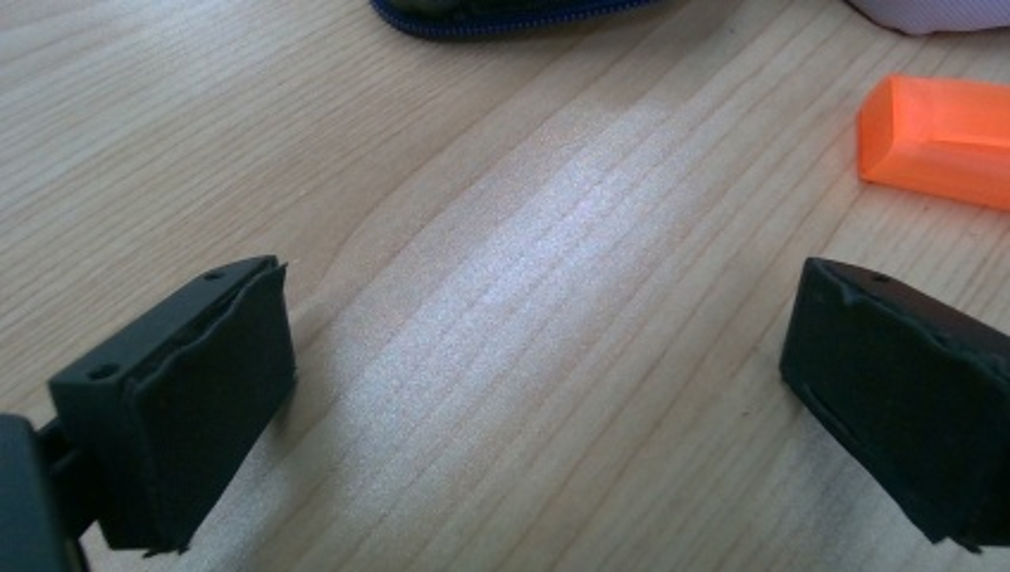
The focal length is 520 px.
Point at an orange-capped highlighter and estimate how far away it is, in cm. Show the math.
Position in the image: (934, 122)
Opposite edges: (932, 194), (939, 80)
Size in pixels = √((939 - 932)² + (194 - 80)²) = 114 px
True size ≈ 2.4 cm
Distance = focal length · true size / size in pixels = 520 · 2.4 / 114 = 10.9 cm
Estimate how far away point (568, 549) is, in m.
0.086
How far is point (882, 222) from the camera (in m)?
0.110
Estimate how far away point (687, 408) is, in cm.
9.5
